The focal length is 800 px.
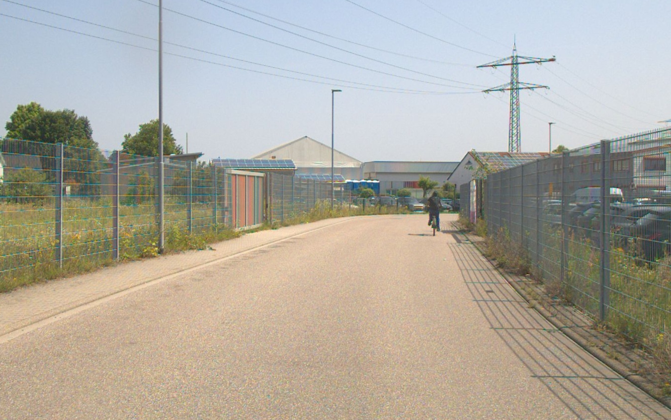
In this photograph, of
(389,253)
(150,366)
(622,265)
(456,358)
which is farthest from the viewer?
(389,253)

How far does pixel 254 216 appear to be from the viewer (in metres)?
29.7

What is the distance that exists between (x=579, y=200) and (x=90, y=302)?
22.1ft

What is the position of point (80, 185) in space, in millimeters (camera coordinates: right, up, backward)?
(-4425, 402, -13681)

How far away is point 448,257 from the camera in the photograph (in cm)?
1987

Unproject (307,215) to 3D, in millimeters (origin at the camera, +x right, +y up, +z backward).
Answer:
(-1376, -244, -39094)

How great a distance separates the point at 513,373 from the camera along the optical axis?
278 inches

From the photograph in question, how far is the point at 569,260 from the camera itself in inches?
465

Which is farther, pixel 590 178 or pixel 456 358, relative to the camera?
pixel 590 178

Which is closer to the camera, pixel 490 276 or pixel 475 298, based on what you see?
pixel 475 298

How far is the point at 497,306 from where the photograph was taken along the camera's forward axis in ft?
37.1

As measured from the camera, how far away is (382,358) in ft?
24.6

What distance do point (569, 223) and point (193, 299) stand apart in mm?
5562

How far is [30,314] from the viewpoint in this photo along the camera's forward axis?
9.22 metres

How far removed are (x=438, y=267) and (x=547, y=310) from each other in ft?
20.6

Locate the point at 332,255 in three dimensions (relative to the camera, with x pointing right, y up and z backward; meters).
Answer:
(-0.08, -1.03, -19.16)

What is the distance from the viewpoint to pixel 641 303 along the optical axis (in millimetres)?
8545

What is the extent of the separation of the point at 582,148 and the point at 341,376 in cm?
573

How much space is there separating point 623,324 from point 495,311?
2.01 meters

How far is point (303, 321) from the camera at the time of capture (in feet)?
31.1

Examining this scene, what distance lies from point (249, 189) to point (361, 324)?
65.2 feet

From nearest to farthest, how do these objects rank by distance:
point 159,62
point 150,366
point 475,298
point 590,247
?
point 150,366
point 590,247
point 475,298
point 159,62
